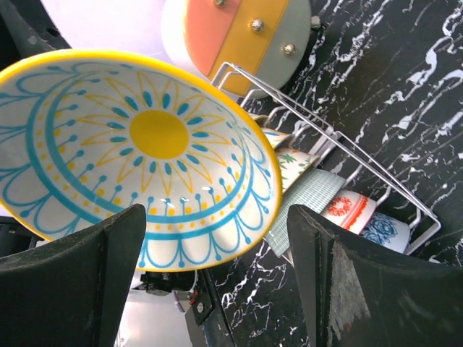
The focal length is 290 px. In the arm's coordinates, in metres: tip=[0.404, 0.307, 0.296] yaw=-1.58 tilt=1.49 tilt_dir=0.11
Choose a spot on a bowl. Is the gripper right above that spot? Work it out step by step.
Bowl: pixel (106, 130)
Where the gripper would land: (226, 211)
Offset right in the picture: about -0.017 m
Offset up in the picture: about 0.035 m
Picture right, in the arm's axes = (cos(yaw), sin(yaw)) = (cos(-1.58), sin(-1.58)) = (-0.009, -1.000)
Picture up, in the arm's axes = (-sin(yaw), cos(yaw)) = (1.000, -0.009)
Move = offset right * picture right + offset up * picture up = -0.017 * (-0.009, -1.000) + 0.035 * (1.000, -0.009) = (0.035, 0.017) m
Goal = tip + move = (0.404, 0.307) + (0.035, 0.017) = (0.439, 0.324) m
Distance to move = sqrt(0.035^2 + 0.017^2) = 0.039 m
Lined up (within 0.02 m)? 0.039 >= 0.02, so no
